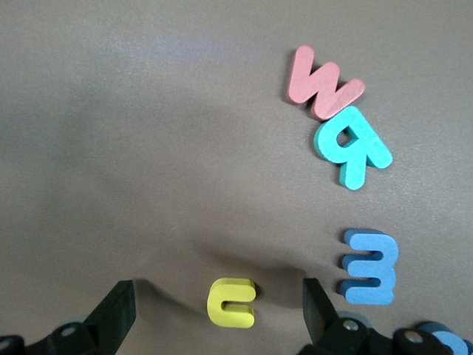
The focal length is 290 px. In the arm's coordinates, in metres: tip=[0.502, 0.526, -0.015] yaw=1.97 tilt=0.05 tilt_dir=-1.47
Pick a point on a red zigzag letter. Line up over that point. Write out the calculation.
Red zigzag letter: pixel (330, 100)
Going straight down, the gripper lands at: (219, 282)
Error right in the picture ~ 0.054 m
Error up in the picture ~ 0.098 m
Picture right, in the arm's axes = (cos(yaw), sin(yaw)) = (cos(1.97), sin(1.97)) = (-0.389, 0.921)
Picture up, in the arm's axes = (-sin(yaw), cos(yaw)) = (-0.921, -0.389)
Move = error right * picture right + error up * picture up = 0.054 * (-0.389, 0.921) + 0.098 * (-0.921, -0.389) = (-0.111, 0.012) m
New position = tip + move = (0.502, 0.526) + (-0.111, 0.012) = (0.391, 0.538) m
Distance to move = sqrt((-0.111)**2 + 0.012**2) = 0.112 m
Lined up to begin with (within 0.02 m)? 0.112 >= 0.02, so no
